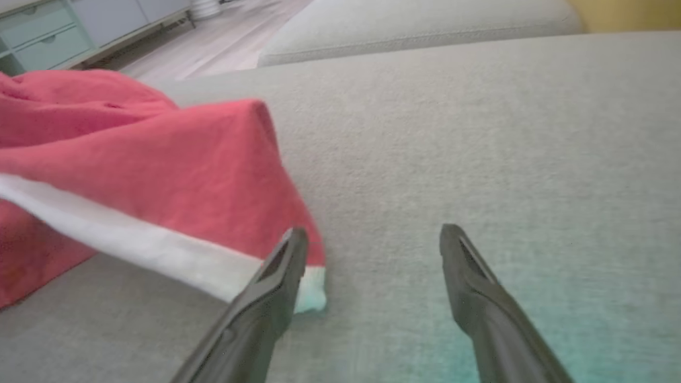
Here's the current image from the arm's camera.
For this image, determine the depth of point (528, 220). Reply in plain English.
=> 13.2 centimetres or so.
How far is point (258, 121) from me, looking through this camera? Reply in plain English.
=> Maybe 12.9 centimetres.
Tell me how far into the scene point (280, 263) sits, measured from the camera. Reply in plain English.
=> Looks like 9.4 centimetres.
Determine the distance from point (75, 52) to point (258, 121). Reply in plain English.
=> About 254.7 centimetres apart.
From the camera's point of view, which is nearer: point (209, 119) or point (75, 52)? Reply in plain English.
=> Pretty sure it's point (209, 119).
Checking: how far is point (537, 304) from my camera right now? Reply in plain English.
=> Roughly 10.7 centimetres from the viewpoint.
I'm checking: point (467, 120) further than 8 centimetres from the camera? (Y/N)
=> Y
